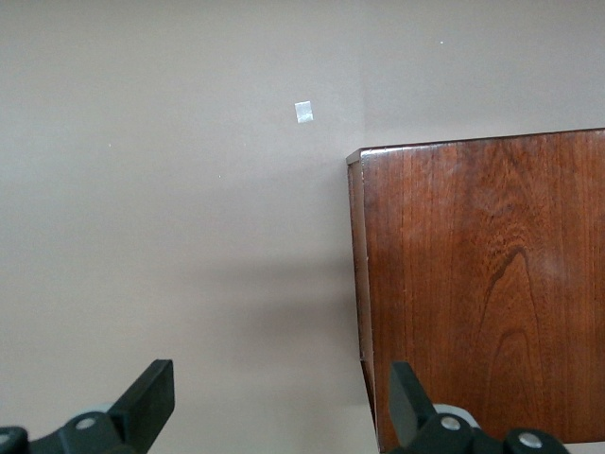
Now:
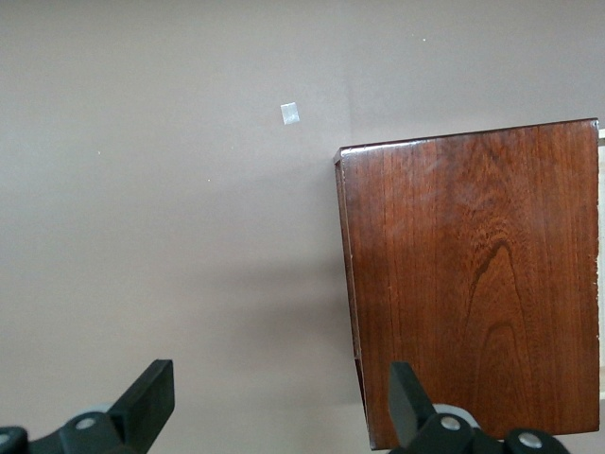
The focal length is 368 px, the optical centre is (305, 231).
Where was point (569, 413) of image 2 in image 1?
[579, 422]
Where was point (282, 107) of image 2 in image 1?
[296, 105]
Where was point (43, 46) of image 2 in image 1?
[56, 36]
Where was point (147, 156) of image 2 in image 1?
[158, 150]
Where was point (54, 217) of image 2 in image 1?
[62, 208]
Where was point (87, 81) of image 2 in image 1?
[100, 73]
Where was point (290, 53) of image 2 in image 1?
[306, 51]
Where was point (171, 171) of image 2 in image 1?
[182, 166]
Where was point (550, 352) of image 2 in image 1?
[563, 360]
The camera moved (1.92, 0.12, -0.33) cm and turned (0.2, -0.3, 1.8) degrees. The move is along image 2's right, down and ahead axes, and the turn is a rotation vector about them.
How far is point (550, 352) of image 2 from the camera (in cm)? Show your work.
Same point in image 1: (563, 360)
Lens distortion: small
With the camera's turn undone = (563, 360) rotated by (-0.2, 0.3, -1.8) degrees = (570, 354)
Parallax in x = 570 - 550 = 20 px
Pixels from centre = 570 - 305 = 265 px
Depth = (focal length * move right - pixels from centre * move ahead) / parallax = (368 * 1.92 - 265 * (-0.33)) / 20 = (706.56 - (-87.45)) / 20 = 794.01 / 20 = 39.7 cm
